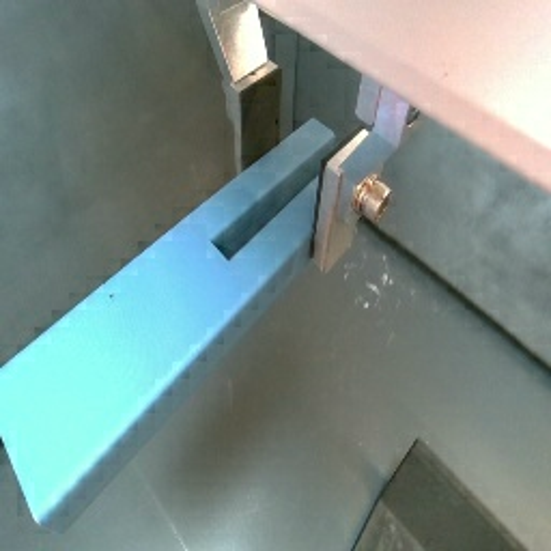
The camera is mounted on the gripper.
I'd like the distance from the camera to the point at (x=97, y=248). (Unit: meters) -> Looks like 0.259 m.
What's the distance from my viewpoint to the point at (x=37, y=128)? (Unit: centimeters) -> Roughly 23.3 cm.
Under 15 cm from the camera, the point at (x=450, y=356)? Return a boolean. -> False
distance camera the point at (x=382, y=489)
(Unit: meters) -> The camera is 0.228 m from the point at (x=382, y=489).
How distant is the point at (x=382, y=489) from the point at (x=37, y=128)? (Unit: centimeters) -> 30.3 cm or so.
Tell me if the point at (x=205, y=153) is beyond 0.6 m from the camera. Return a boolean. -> False
